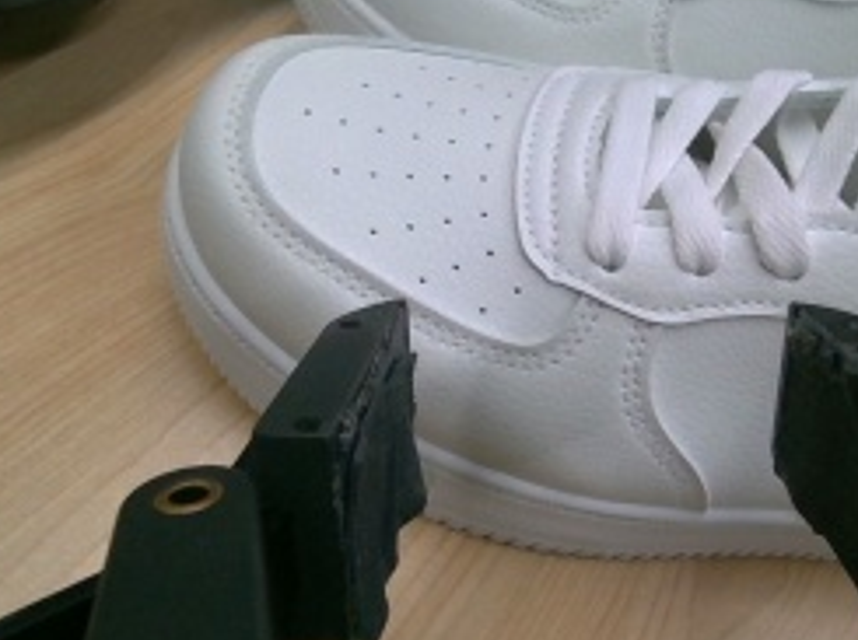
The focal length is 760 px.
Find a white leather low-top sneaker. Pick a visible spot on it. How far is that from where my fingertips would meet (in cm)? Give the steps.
Where the fingertips would meet: pixel (590, 363), depth: about 11.2 cm
White leather low-top sneaker: pixel (600, 215), depth: about 14.1 cm
Forward = object depth - fingertip depth = 14.1 - 11.2 = 2.9 cm
Right of the fingertips: about 0.5 cm
Down from the fingertips: about -2.7 cm
Distance = sqrt(forward^2 + right^2 + down^2) = sqrt(2.9^2 + 0.5^2 + (-2.7)^2) = 4.0 cm
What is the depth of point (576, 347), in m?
0.144
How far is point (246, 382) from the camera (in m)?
0.159
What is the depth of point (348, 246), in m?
0.141
